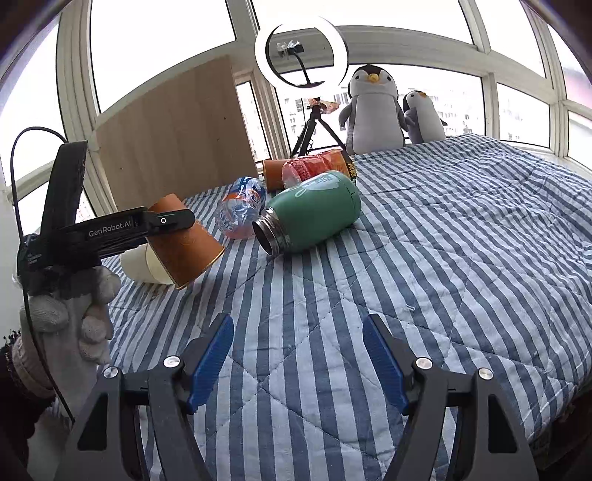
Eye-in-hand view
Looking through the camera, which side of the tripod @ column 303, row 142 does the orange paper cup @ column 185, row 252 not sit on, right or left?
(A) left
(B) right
B

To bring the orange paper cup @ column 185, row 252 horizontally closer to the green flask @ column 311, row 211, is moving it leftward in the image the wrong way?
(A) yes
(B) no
A

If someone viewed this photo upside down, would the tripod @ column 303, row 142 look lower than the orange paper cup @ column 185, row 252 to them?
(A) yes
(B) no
A

